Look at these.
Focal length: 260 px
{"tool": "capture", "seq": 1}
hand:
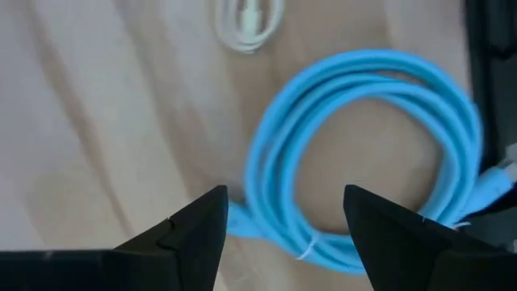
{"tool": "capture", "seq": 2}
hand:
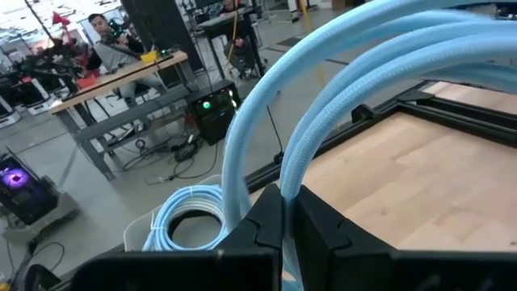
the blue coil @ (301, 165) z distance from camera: 9.1 centimeters.
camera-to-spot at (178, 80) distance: 273.4 centimeters.
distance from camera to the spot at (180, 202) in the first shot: 15.6 centimeters.
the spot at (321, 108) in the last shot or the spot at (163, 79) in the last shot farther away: The spot at (163, 79) in the last shot.
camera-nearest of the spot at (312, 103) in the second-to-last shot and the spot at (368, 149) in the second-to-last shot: The spot at (312, 103) in the second-to-last shot.
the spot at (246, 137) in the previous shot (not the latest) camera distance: 14.9 centimeters.
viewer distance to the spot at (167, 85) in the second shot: 275.3 centimeters.
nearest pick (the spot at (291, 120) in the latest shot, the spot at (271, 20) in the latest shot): The spot at (291, 120) in the latest shot.
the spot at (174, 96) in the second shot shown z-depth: 254.7 centimeters.
